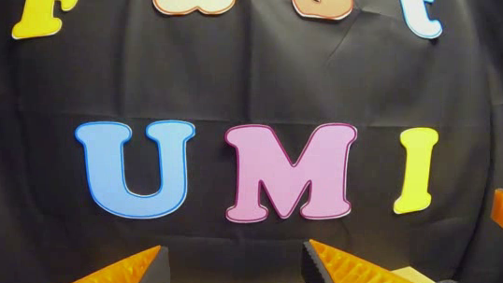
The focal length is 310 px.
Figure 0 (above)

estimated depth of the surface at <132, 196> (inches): 31
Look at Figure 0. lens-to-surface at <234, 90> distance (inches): 31
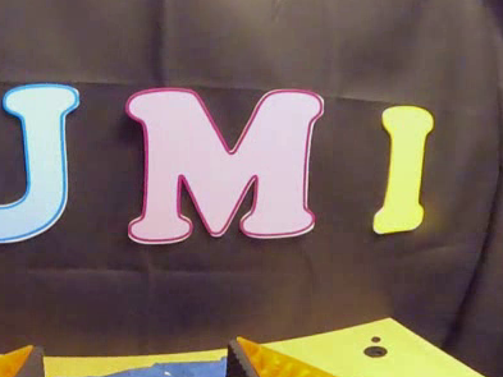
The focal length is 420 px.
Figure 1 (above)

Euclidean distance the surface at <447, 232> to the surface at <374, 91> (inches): 18
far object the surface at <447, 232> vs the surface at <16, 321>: surface at <447, 232>
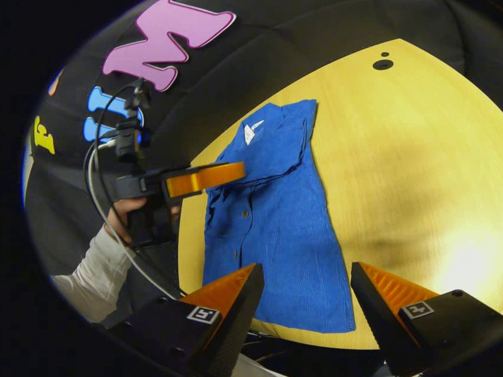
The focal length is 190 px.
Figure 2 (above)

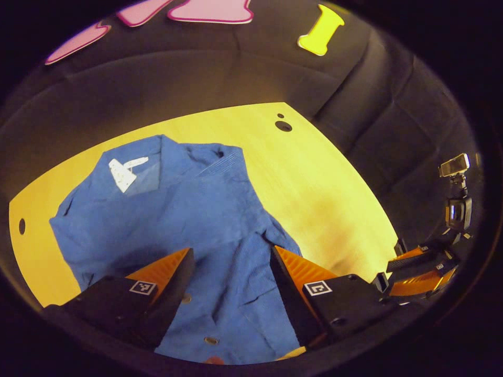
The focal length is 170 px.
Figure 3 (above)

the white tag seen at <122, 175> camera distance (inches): 11
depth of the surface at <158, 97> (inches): 11
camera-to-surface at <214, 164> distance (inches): 13
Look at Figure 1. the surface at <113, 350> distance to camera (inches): 30
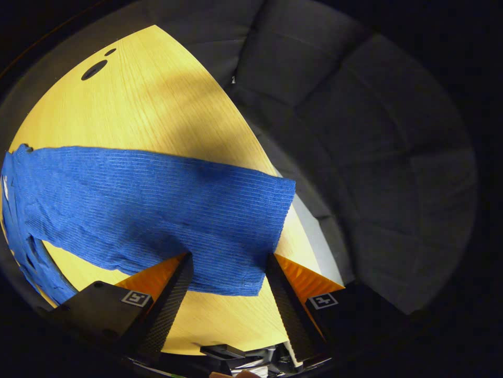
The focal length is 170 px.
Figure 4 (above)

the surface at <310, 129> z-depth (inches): 21
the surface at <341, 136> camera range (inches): 18
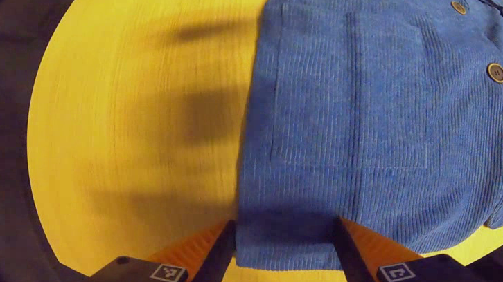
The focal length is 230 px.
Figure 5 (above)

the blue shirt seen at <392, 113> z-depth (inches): 5
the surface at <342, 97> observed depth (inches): 5
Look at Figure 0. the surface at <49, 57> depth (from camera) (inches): 30
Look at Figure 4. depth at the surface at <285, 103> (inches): 21
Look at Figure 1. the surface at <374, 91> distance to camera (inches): 31
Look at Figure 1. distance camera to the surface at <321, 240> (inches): 33
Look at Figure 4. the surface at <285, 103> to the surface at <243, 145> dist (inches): 21
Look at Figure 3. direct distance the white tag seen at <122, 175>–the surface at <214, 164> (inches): 8
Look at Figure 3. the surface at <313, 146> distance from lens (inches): 18
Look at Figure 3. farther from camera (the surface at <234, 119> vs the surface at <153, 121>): surface at <234, 119>
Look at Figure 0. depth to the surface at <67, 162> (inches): 31
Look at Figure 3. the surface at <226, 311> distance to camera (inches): 8
